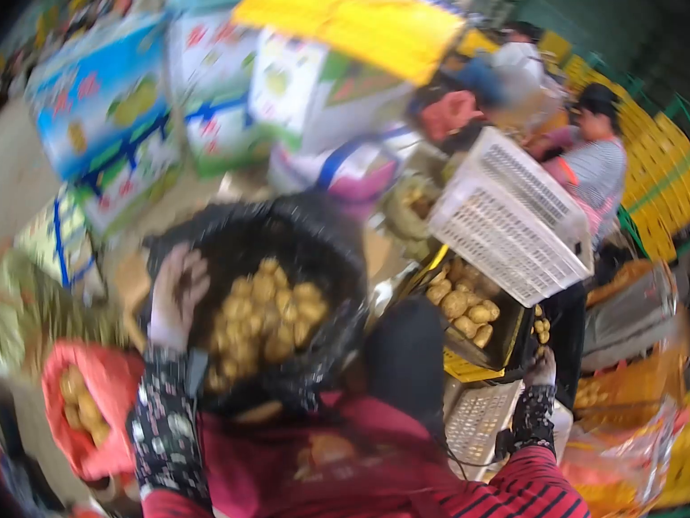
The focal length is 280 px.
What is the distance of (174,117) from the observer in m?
0.701

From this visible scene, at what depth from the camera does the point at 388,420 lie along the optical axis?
17.16 inches

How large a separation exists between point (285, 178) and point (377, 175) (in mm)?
338

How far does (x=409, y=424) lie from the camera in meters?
0.421

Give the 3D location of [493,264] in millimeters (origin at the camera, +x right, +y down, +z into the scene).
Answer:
(455, 16, 758)

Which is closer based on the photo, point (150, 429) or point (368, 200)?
point (150, 429)

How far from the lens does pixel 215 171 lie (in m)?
0.984

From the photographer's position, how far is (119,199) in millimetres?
660

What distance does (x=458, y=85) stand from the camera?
69.30 inches

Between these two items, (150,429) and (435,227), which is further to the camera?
(435,227)

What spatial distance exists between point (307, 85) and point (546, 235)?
0.724m

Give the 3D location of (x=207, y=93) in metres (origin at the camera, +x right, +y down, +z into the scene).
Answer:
(-0.448, -0.527, 0.688)

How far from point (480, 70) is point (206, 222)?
2229 millimetres

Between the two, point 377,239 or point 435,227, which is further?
point 435,227

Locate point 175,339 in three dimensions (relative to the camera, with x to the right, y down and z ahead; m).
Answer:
(-0.239, 0.110, 0.322)

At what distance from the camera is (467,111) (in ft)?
4.157

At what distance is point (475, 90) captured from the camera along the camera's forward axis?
5.526 feet

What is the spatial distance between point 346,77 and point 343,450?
0.704m

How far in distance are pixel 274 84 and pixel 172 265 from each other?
0.514m

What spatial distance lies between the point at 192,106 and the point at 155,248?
1.735ft

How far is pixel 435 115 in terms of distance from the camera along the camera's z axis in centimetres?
135.5

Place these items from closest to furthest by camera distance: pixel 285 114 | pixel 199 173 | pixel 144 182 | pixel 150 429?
pixel 150 429 < pixel 285 114 < pixel 144 182 < pixel 199 173

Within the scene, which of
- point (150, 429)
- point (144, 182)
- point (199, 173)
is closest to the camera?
point (150, 429)
